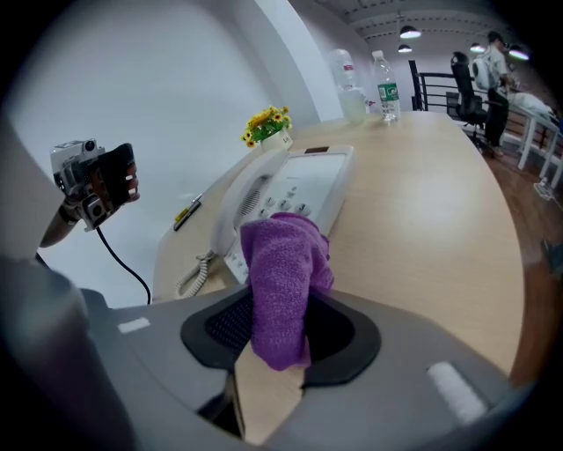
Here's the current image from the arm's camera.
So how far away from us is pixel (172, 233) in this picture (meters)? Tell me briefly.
Close to 0.503 m.
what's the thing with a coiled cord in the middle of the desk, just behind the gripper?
a desk telephone
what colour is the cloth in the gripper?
purple
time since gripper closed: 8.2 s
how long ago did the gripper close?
8.2 s
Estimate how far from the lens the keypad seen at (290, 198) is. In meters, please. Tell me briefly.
0.154 m from the camera.
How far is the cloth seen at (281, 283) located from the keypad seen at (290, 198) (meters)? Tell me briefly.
They're about 0.104 m apart.
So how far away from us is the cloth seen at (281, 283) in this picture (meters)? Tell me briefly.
The depth is 0.073 m.
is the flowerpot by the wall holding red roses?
No, the flowers in it are yellow.
